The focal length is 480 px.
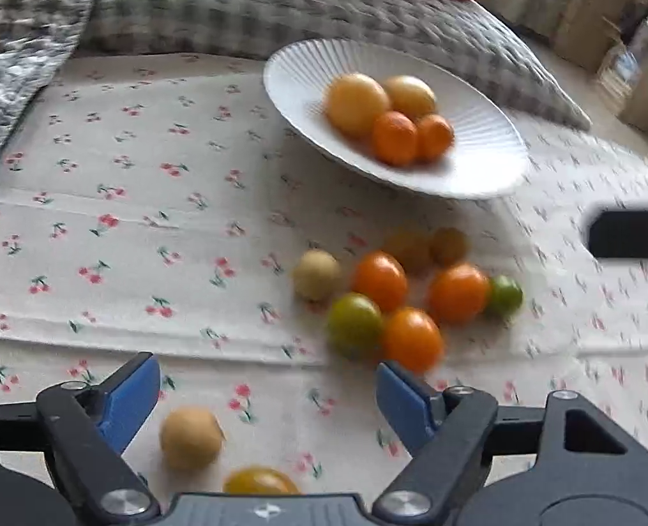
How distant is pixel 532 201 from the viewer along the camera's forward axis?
39.3 cm

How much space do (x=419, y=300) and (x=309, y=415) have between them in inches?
4.07

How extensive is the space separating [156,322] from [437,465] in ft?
0.600

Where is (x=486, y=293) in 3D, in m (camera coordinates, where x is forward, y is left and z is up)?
(0.272, -0.097, -0.018)

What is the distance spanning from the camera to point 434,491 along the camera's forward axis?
0.066m

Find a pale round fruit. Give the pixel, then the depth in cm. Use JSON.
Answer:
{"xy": [192, 438], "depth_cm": 17.6}

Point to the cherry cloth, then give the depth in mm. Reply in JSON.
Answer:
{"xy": [103, 226], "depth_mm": 255}

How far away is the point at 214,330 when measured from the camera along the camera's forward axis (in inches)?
9.15

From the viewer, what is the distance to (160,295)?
0.238m

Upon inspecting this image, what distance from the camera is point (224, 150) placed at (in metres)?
0.325

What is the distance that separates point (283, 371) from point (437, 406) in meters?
0.132

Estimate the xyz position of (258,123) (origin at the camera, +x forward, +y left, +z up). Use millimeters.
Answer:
(355, 49, 108)

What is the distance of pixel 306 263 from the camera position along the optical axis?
25.4 cm

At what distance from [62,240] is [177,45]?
242mm

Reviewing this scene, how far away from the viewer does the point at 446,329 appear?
0.892 ft

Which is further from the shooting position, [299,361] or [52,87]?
[52,87]

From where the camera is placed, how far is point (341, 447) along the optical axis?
0.211m

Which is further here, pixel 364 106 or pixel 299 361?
pixel 364 106

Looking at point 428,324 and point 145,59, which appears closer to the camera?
point 428,324

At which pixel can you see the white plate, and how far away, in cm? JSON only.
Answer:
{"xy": [307, 73], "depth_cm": 36.4}
